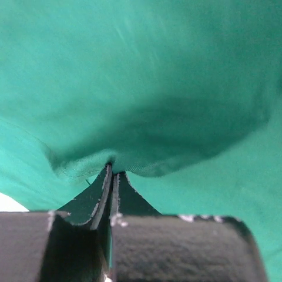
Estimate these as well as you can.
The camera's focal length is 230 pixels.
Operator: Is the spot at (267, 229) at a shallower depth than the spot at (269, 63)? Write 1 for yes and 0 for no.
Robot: 0
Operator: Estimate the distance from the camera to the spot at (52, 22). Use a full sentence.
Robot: Relative to the camera, the spot at (52, 22) sits at a depth of 136 millimetres.
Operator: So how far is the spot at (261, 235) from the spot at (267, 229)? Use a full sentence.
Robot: The distance from the spot at (261, 235) to the spot at (267, 229) is 12 millimetres.
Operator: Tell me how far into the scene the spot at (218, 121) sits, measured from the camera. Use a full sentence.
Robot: The spot at (218, 121) appears at a camera distance of 154 millimetres.
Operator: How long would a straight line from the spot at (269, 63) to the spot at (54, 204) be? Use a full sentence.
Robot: The spot at (269, 63) and the spot at (54, 204) are 246 millimetres apart.
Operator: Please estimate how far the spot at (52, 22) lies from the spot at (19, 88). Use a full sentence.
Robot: The actual distance between the spot at (52, 22) and the spot at (19, 88) is close to 64 millimetres.
